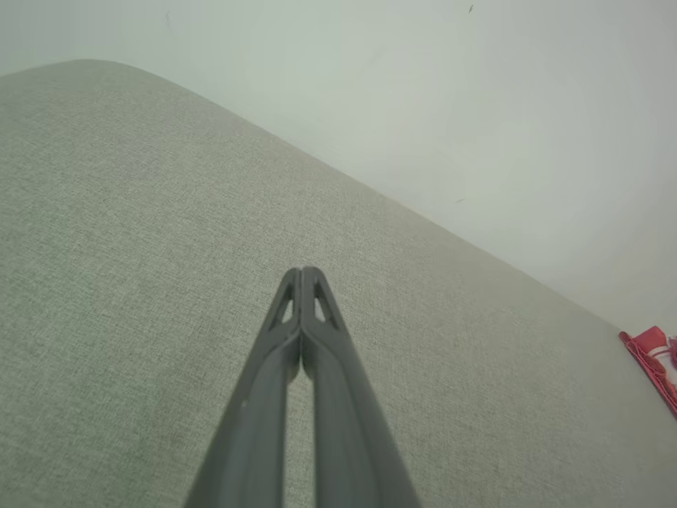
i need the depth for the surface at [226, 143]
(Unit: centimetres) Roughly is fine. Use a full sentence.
From where the picture was taken, the surface at [226, 143] is about 38cm away.

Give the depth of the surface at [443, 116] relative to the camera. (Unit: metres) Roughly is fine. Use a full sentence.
Relative to the camera, the surface at [443, 116] sits at a depth of 0.60m.

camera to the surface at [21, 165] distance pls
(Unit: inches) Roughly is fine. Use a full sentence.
The z-distance from the camera to the surface at [21, 165] is 9in.

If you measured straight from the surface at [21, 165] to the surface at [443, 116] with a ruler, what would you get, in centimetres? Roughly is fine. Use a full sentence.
The distance from the surface at [21, 165] to the surface at [443, 116] is 58cm.

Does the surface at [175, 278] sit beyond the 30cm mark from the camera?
no

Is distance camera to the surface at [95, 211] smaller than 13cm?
no

